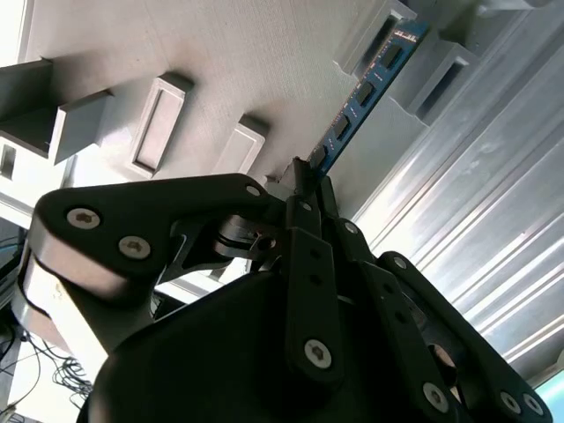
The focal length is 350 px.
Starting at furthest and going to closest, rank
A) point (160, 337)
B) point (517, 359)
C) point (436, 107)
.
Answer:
point (517, 359), point (436, 107), point (160, 337)

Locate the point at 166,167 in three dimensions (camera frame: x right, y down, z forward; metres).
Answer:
(-0.071, -0.025, 0.216)

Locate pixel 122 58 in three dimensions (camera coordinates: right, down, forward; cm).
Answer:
(-8.5, -8.0, 18.5)

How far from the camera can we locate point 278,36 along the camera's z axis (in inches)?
6.83

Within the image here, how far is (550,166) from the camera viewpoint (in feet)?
0.662

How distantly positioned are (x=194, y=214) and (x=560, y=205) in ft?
0.753

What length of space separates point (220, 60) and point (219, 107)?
2.5 cm

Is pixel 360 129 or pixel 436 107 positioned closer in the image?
pixel 436 107

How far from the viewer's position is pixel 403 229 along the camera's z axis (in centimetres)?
23.0

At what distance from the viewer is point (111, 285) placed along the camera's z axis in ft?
0.233

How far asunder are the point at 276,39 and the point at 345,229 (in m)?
0.107

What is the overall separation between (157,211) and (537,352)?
320mm

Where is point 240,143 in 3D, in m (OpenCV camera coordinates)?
(-0.022, -0.036, 0.193)

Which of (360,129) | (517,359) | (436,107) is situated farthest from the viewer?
(517,359)

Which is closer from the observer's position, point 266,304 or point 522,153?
point 266,304

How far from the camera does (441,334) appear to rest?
0.102 metres

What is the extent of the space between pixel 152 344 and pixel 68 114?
14.6 centimetres

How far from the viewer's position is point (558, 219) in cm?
21.9

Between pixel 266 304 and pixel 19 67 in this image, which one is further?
pixel 19 67

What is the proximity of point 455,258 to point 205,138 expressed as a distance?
0.183m

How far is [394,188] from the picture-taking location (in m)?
0.216

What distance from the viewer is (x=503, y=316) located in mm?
261

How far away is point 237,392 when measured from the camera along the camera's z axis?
0.060 metres
